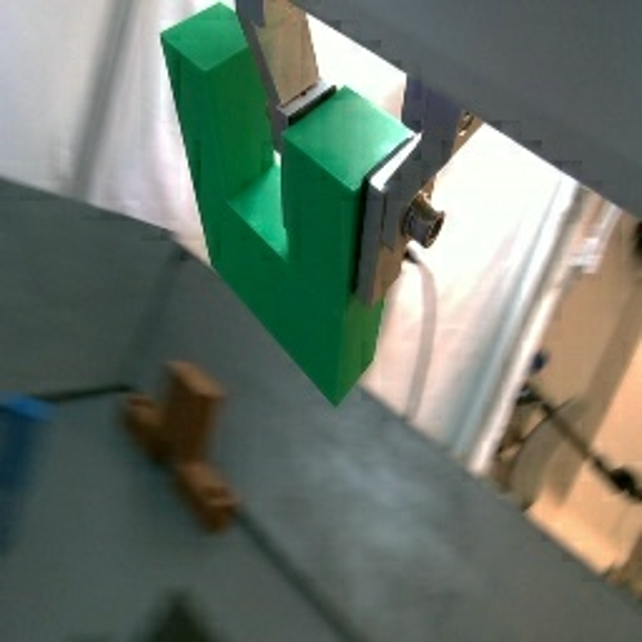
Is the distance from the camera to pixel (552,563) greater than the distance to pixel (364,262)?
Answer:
yes
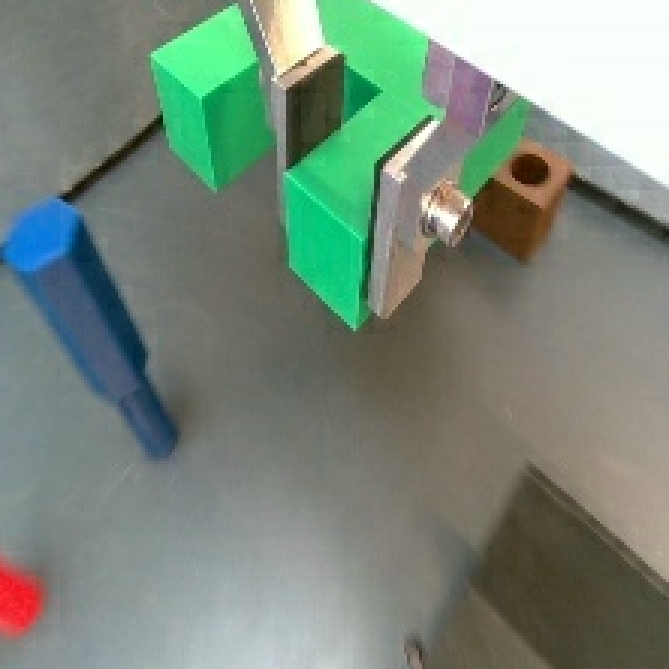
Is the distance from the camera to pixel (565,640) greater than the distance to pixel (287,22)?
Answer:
yes
